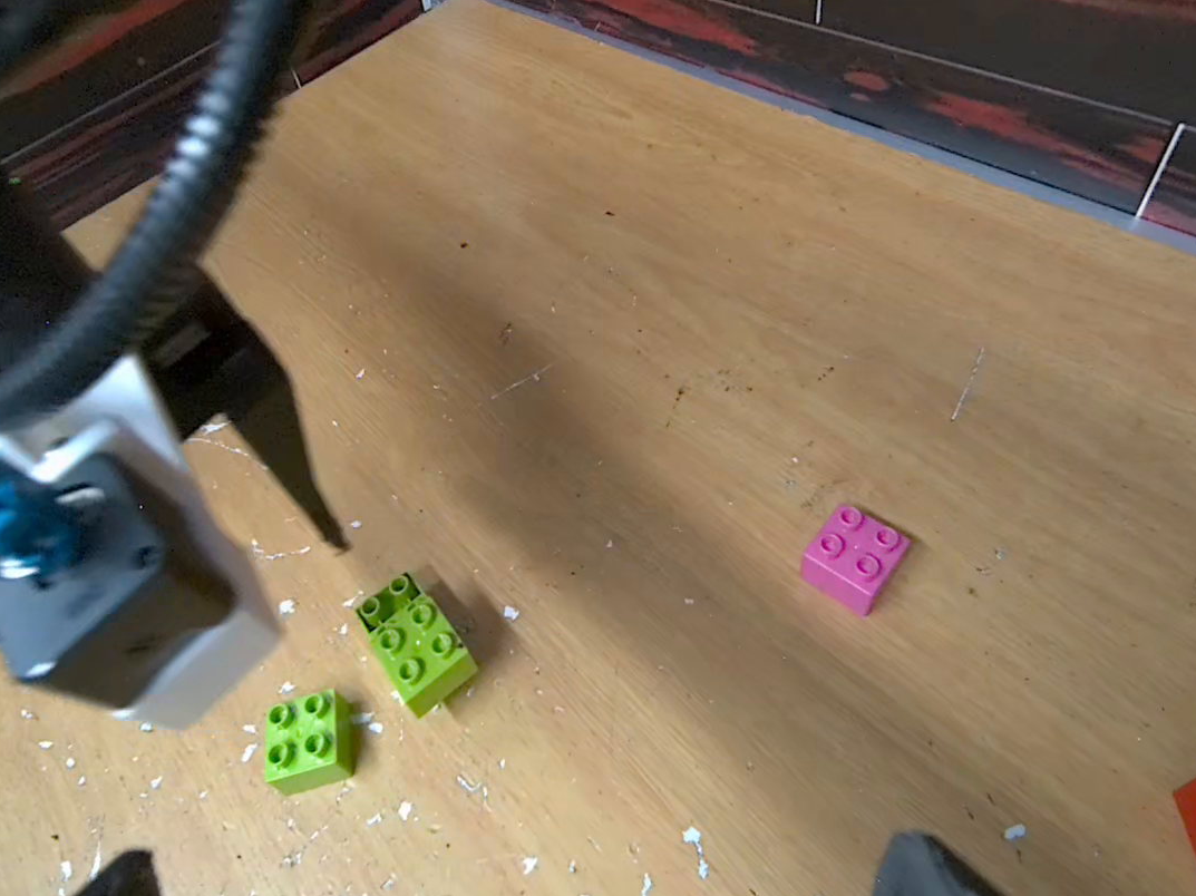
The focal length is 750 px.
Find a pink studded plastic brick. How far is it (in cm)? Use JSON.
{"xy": [856, 553], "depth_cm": 31.7}
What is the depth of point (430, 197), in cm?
57.1
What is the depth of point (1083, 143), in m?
0.438
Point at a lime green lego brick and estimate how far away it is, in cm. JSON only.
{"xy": [307, 729], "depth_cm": 32.3}
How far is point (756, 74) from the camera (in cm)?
58.2
